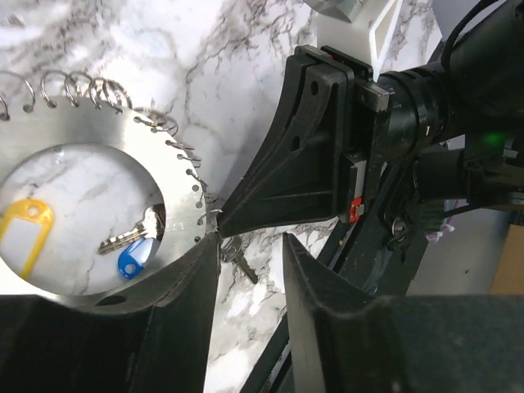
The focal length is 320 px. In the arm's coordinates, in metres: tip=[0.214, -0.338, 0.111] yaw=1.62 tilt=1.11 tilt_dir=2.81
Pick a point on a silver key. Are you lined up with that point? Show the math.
Silver key: at (151, 227)
Spot straight below the gripper: (177, 238)
Offset right in the image ≈ -0.016 m
Offset up in the image ≈ 0.008 m
Image right, in the arm's axes = (cos(yaw), sin(yaw)) = (cos(1.62), sin(1.62)) = (-0.049, 0.999)
Image up, in the arm's axes = (-sin(yaw), cos(yaw)) = (-0.999, -0.049)
Move = offset right * image right + offset up * image up = -0.016 * (-0.049, 0.999) + 0.008 * (-0.999, -0.049) = (-0.007, -0.016) m
Goal = tip + move = (0.214, -0.338) + (-0.007, -0.016) = (0.207, -0.354) m
Length of the move = sqrt((-0.007)^2 + (-0.016)^2) = 0.017 m
Lined up (within 0.02 m)? 0.017 < 0.02, so yes
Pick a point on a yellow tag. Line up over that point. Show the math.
Yellow tag: at (31, 210)
Spot straight below the gripper: (177, 238)
Offset right in the image ≈ -0.082 m
Offset up in the image ≈ 0.015 m
Image right, in the arm's axes = (cos(yaw), sin(yaw)) = (cos(1.62), sin(1.62)) = (-0.049, 0.999)
Image up, in the arm's axes = (-sin(yaw), cos(yaw)) = (-0.999, -0.049)
Move = offset right * image right + offset up * image up = -0.082 * (-0.049, 0.999) + 0.015 * (-0.999, -0.049) = (-0.011, -0.083) m
Goal = tip + move = (0.214, -0.338) + (-0.011, -0.083) = (0.203, -0.421) m
Length of the move = sqrt((-0.011)^2 + (-0.083)^2) = 0.084 m
Lined up already (within 0.02 m)? 0.084 >= 0.02, so no
